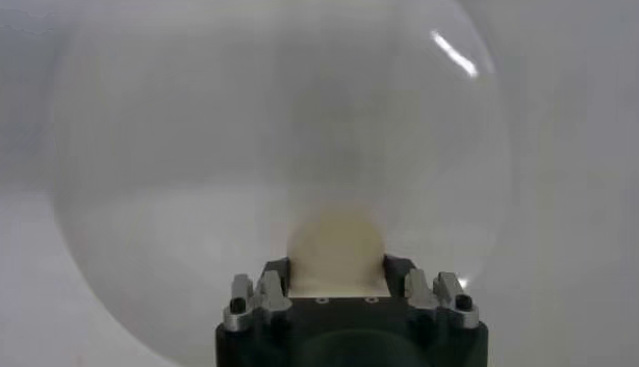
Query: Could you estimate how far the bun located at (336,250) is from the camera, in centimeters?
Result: 22.5 cm
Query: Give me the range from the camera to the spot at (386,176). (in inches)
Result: 10.3 in
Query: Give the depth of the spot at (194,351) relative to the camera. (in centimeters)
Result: 23.6 cm
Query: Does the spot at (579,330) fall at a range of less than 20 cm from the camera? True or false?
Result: false
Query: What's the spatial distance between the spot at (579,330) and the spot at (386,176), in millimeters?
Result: 257 mm
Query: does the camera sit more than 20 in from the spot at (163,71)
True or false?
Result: false
